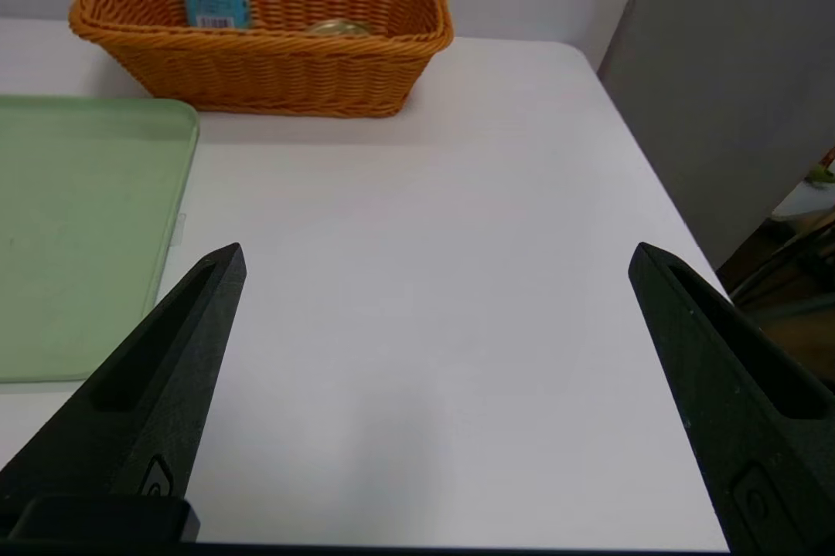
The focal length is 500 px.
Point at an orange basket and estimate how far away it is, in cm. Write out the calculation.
Position in the image: (273, 68)
Edges: (115, 58), (430, 58)
Size in pixels = 430 − 115 = 315 px
Real size ≈ 24.4 cm
Depth = focal length × real size ÷ size in pixels = 500 × 24.4 ÷ 315 = 38.7 cm
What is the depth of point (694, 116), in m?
0.69
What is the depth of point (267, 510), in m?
0.25
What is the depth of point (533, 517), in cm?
25.9
